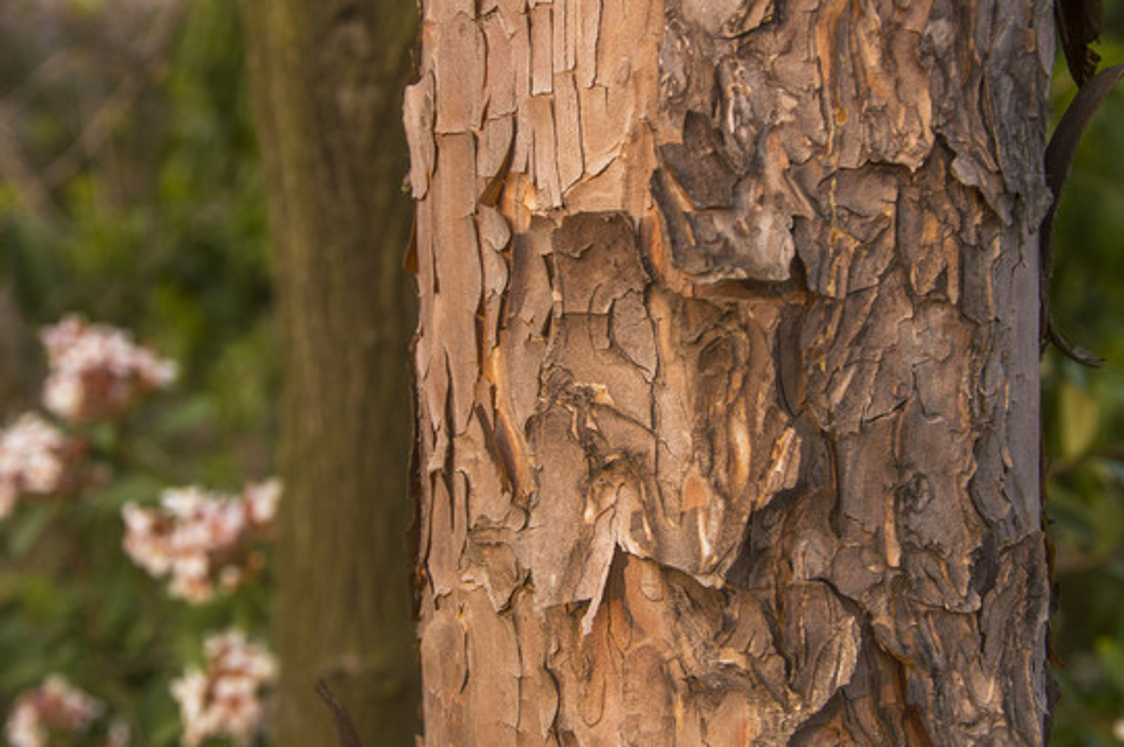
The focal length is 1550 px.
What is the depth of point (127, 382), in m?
0.889
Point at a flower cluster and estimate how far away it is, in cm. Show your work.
Location: (202, 538)
Edges: (125, 550), (272, 521)
Apparent span = sqrt((272 - 125)**2 + (550 - 521)**2) = 150 px
True span ~ 8.0 cm
Distance from the camera = focal length * true span / apparent span = 1550 * 8.0 / 150 = 82.7 cm
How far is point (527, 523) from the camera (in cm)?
41.6
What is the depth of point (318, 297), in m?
0.692
